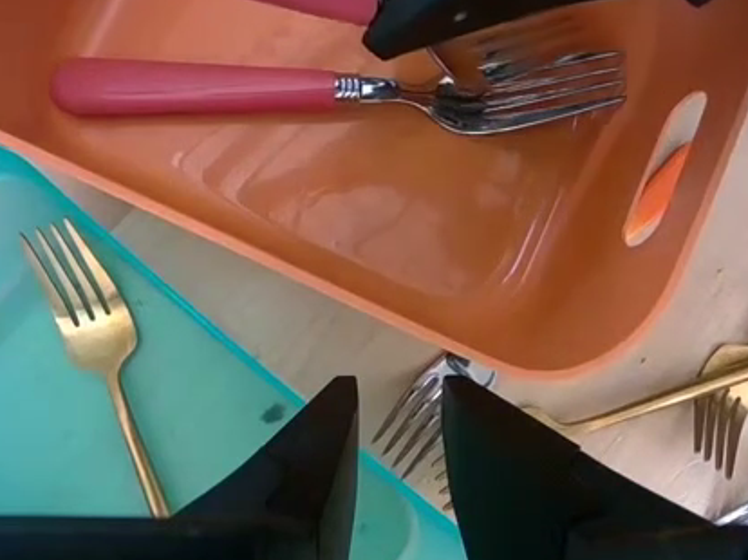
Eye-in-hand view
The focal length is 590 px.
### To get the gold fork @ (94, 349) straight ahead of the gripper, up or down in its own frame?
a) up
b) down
b)

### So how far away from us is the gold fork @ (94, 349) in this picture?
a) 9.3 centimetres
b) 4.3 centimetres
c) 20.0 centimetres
c)

